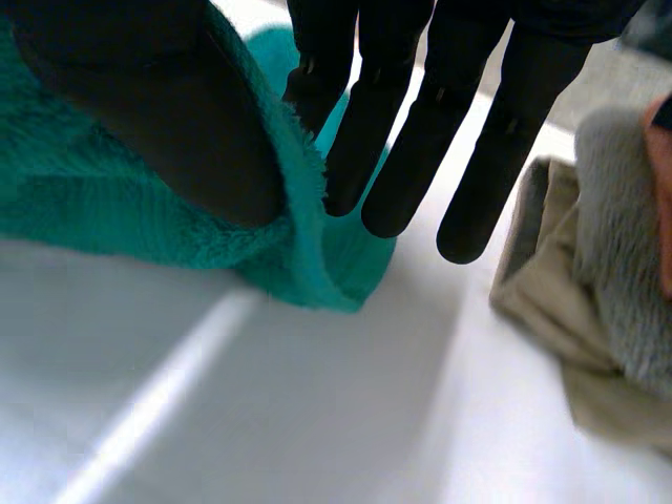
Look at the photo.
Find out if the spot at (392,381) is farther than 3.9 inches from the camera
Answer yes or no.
Yes
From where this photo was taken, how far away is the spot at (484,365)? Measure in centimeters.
18.1 centimeters
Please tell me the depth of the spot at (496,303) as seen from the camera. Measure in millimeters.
210 millimeters
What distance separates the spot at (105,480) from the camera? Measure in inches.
4.5 inches
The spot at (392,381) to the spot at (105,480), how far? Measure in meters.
0.100 meters
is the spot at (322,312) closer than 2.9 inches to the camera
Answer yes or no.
No
